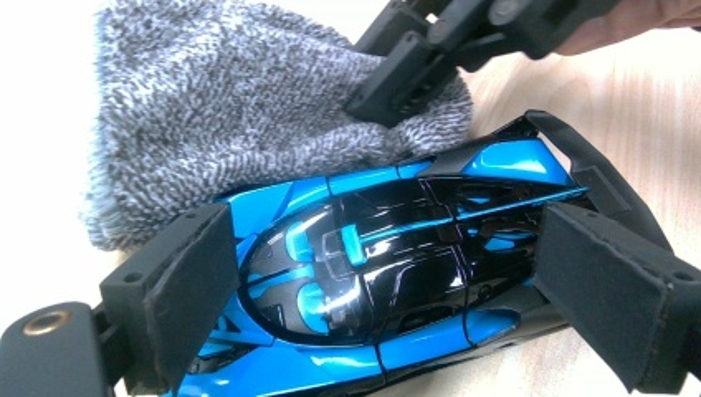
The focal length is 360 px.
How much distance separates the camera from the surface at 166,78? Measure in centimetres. 10.3 centimetres.
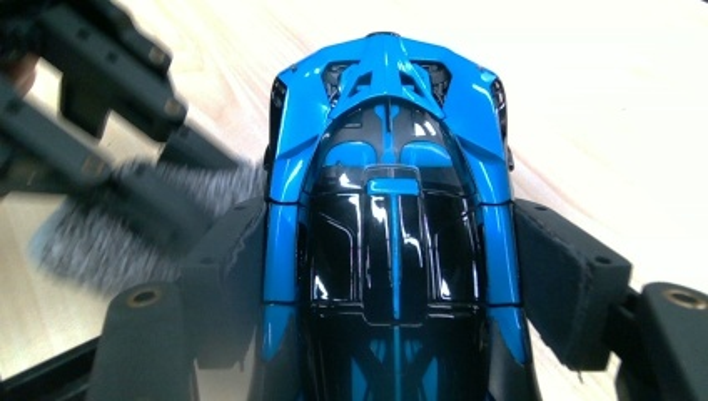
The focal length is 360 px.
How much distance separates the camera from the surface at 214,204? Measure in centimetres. 12.0 centimetres.
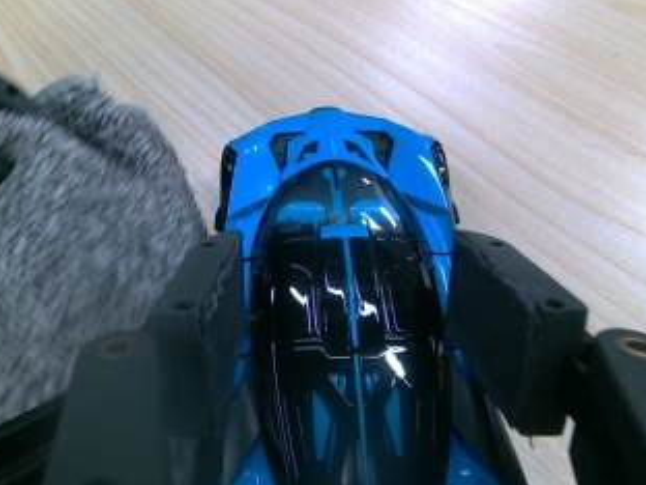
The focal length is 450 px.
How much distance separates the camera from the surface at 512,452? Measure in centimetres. 8.9 centimetres.
